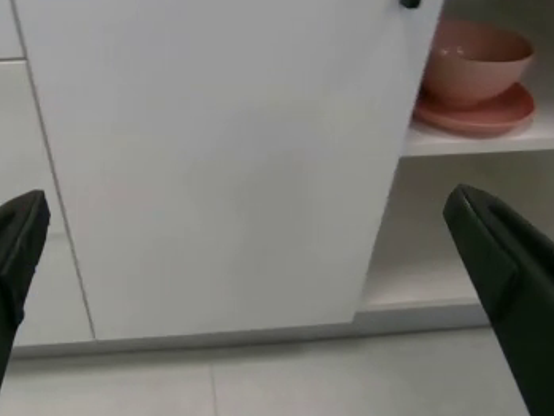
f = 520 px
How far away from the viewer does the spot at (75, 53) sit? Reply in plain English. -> From the viewpoint of this photo, the spot at (75, 53) is 476 mm away.
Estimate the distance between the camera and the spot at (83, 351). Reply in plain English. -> The distance between the lens and the spot at (83, 351) is 800 mm.
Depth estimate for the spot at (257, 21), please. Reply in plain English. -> In camera coordinates, the spot at (257, 21) has a depth of 494 mm.
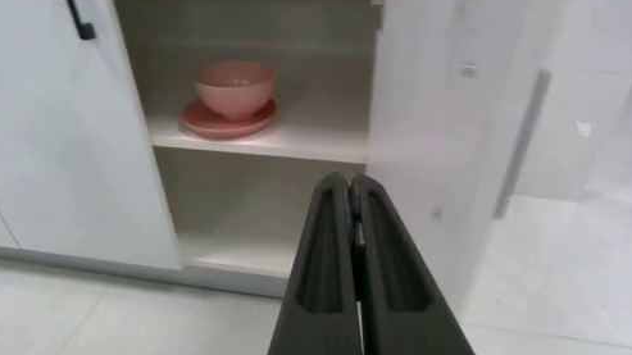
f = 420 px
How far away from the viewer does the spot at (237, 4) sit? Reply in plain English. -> From the viewpoint of this photo, the spot at (237, 4) is 1064 mm away.
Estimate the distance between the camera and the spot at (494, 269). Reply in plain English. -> The distance between the lens and the spot at (494, 269) is 973 mm.
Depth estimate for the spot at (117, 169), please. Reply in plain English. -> In camera coordinates, the spot at (117, 169) has a depth of 755 mm.
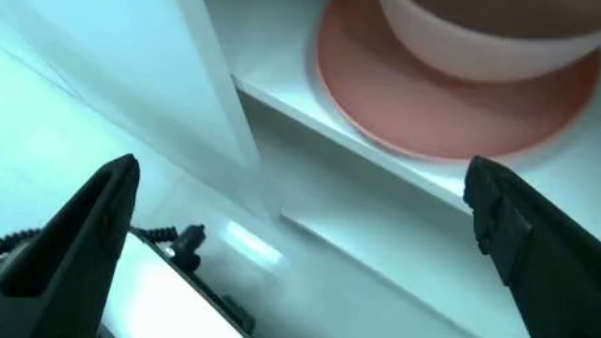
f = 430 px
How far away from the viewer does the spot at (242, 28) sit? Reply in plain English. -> From the viewpoint of this photo, the spot at (242, 28) is 317 mm away.
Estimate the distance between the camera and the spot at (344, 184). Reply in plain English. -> The distance between the lens and the spot at (344, 184) is 553 mm.
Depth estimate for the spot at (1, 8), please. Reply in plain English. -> In camera coordinates, the spot at (1, 8) has a depth of 465 mm.
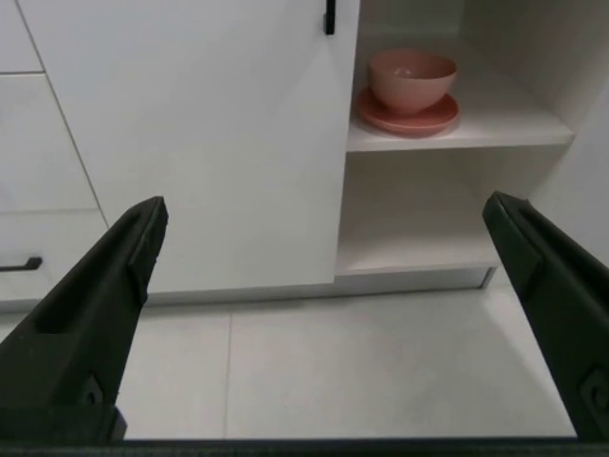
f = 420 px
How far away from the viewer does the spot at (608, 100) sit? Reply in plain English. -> From the viewpoint of this photo, the spot at (608, 100) is 611 mm away.
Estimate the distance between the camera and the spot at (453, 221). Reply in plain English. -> The distance between the lens and the spot at (453, 221) is 923 mm.
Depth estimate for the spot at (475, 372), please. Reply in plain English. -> In camera coordinates, the spot at (475, 372) has a depth of 804 mm.
